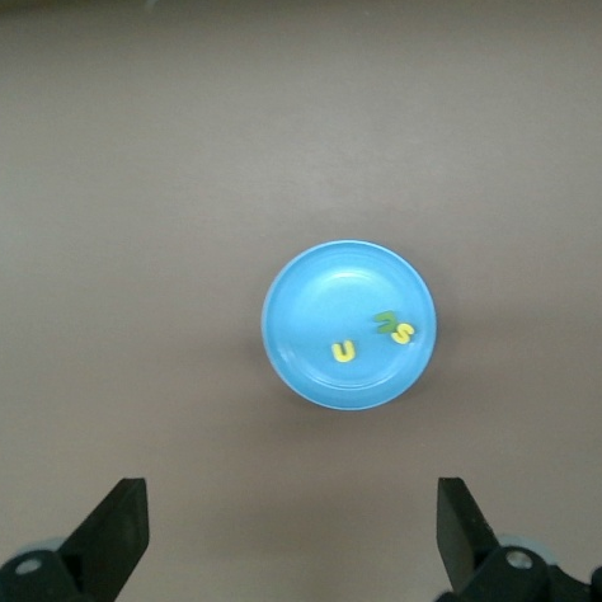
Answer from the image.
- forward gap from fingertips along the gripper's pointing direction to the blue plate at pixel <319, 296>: 17 inches
